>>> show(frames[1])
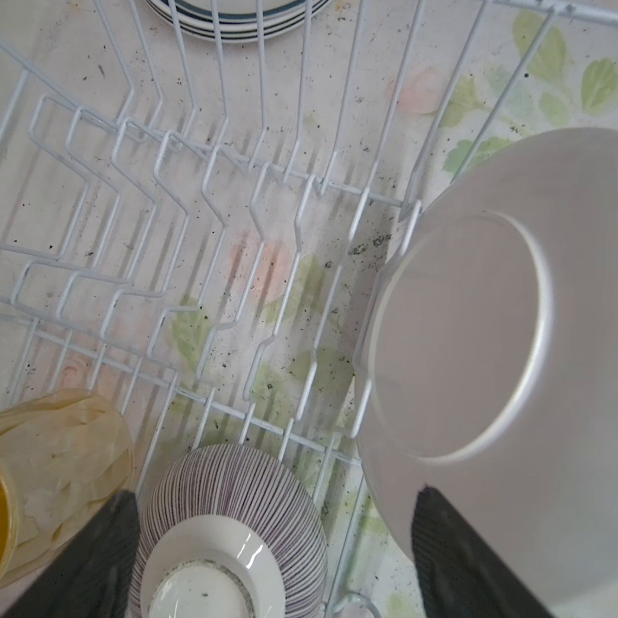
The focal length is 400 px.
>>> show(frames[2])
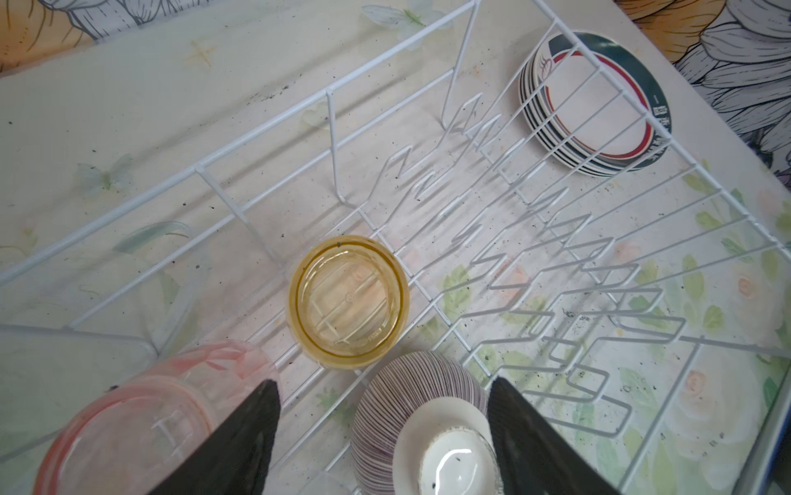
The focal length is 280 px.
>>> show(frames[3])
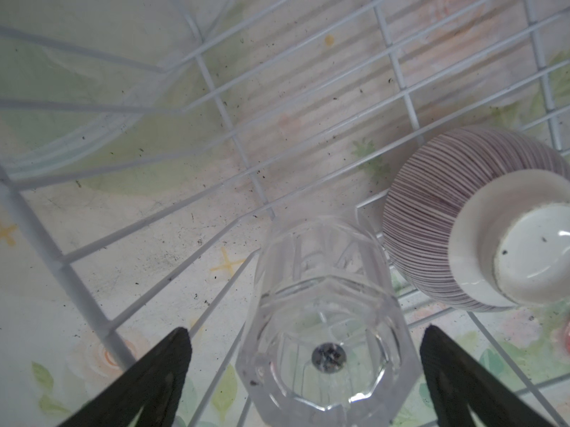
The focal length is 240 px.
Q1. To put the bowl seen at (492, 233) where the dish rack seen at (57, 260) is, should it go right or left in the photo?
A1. Left

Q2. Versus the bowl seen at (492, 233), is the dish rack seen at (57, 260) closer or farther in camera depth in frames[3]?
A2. Farther

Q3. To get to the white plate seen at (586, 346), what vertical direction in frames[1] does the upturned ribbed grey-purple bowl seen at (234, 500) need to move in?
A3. Up

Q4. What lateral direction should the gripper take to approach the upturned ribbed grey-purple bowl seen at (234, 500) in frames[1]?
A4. Left

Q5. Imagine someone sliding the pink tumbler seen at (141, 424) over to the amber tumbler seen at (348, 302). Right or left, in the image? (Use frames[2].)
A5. Right

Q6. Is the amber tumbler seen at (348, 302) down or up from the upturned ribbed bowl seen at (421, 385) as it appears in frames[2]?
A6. Up

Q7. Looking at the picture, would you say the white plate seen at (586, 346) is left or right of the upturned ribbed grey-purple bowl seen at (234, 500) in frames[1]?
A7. Right

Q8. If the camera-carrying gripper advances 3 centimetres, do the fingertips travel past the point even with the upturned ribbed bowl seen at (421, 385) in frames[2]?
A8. No

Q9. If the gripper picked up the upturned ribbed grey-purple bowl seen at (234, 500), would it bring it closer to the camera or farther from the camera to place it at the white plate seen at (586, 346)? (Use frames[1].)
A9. Closer

